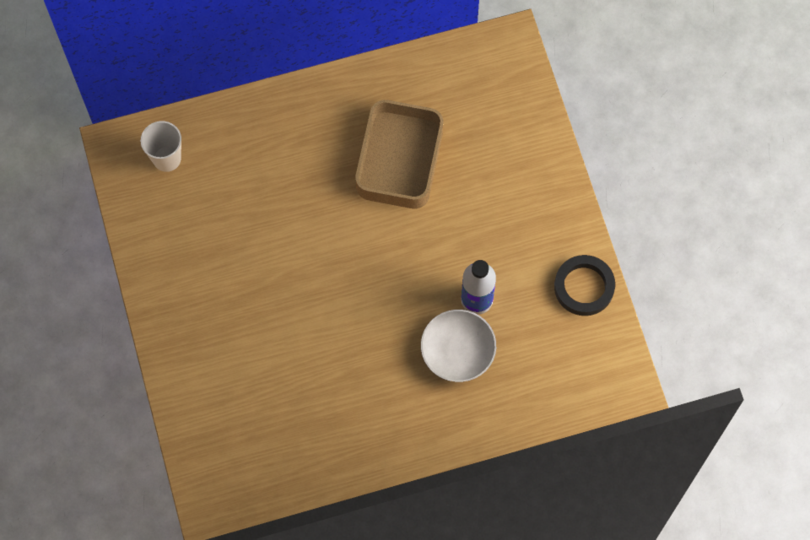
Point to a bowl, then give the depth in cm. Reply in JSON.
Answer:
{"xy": [458, 345], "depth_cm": 346.9}

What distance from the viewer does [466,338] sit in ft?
11.394

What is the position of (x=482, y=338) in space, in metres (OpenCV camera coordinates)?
(0.140, 0.125, 3.466)

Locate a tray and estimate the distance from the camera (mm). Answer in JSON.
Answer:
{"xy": [399, 153], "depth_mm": 3593}

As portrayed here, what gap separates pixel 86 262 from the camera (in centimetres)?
435.1

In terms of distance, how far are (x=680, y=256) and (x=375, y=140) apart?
3.396 feet

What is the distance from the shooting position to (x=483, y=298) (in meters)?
3.405

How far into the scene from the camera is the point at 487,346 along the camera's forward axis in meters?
3.458

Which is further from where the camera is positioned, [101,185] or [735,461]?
[735,461]

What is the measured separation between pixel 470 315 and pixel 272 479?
462 millimetres

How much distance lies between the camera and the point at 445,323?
347.2cm

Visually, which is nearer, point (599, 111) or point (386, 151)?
point (386, 151)

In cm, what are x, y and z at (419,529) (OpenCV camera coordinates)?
(2.4, 42.7, 314.5)

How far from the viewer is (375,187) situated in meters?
3.571

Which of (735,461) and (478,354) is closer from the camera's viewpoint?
(478,354)

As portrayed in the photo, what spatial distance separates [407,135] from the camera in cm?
360.5

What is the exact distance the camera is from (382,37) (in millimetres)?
4363

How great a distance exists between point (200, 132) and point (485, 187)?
1.799ft

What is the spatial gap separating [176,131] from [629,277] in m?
1.267
